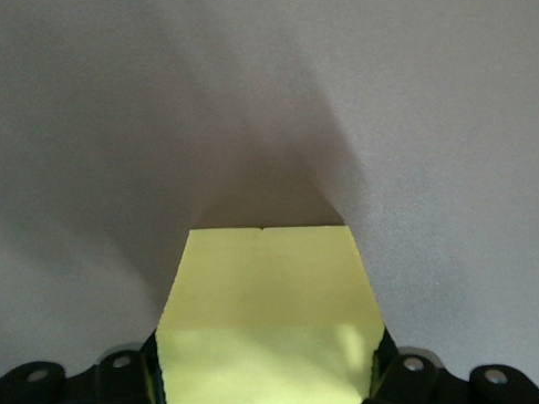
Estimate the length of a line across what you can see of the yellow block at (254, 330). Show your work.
True size ≈ 5.8 cm
Opposite edges: (157, 330), (382, 330)
Size in pixels = 382 − 157 = 225 px
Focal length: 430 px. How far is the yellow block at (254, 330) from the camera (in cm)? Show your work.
Distance from the camera = focal length × true size / size in pixels = 430 × 5.8 / 225 = 11.1 cm
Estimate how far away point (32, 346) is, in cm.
17.3
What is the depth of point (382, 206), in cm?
17.2
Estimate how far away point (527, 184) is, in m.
0.18
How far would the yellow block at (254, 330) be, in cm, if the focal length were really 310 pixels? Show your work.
Distance from the camera = focal length × true size / size in pixels = 310 × 5.8 / 225 = 8.0 cm
